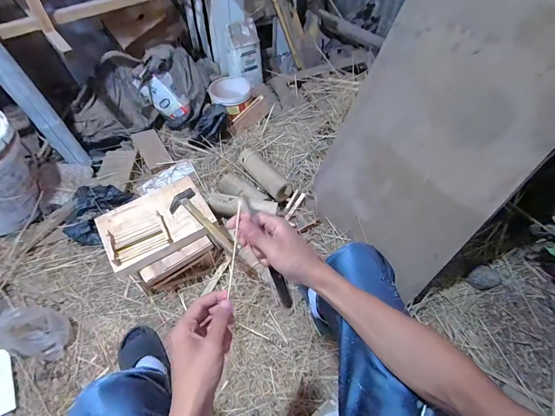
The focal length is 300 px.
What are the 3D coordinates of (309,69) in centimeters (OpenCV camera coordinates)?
(15.6, -66.2, 145.4)

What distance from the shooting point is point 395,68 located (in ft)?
2.698

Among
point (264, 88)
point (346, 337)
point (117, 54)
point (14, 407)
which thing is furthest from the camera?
point (264, 88)

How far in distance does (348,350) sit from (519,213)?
0.861 meters

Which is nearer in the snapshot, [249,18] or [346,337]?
[346,337]

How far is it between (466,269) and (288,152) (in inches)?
29.17

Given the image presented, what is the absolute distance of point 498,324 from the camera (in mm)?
898

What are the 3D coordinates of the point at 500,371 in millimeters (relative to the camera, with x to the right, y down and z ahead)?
(607, 444, 801)

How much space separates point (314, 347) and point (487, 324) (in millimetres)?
541

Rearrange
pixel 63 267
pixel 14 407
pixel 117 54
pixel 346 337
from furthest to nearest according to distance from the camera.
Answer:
pixel 117 54, pixel 63 267, pixel 14 407, pixel 346 337

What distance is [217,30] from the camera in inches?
52.03

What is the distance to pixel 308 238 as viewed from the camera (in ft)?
3.353

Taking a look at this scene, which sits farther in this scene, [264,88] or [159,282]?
[264,88]

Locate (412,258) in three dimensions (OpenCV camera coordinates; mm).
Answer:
(402, 150, 886)

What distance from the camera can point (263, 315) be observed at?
0.847 metres

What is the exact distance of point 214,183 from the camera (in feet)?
3.691

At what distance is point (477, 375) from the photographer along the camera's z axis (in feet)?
1.119

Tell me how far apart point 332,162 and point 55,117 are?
0.948m

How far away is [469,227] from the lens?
0.780 metres

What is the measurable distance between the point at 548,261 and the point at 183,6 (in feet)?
5.922

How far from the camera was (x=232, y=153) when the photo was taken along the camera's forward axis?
1.168 meters

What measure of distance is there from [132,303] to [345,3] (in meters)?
1.823
